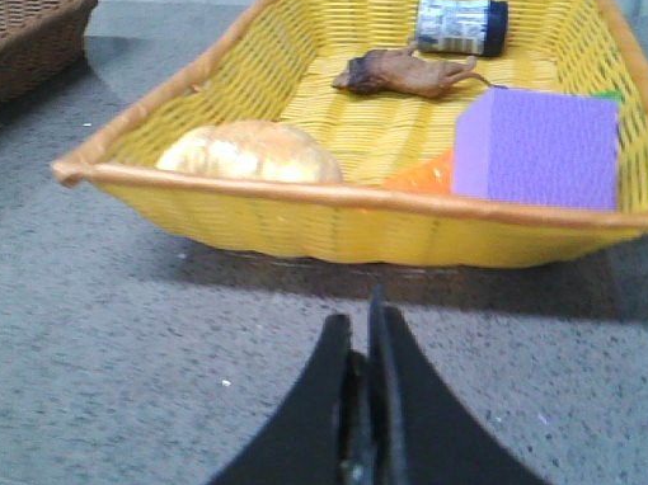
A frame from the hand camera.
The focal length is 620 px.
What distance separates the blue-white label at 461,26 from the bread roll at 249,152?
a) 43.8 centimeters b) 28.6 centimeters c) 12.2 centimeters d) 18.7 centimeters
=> b) 28.6 centimeters
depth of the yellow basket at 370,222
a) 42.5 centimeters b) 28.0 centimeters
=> b) 28.0 centimeters
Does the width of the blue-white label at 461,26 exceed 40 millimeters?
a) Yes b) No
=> a) Yes
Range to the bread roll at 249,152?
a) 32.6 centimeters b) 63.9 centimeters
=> a) 32.6 centimeters
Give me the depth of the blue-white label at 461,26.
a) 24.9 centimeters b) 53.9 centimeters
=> b) 53.9 centimeters
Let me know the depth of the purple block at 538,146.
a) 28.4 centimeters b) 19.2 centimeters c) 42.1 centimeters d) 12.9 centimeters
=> a) 28.4 centimeters
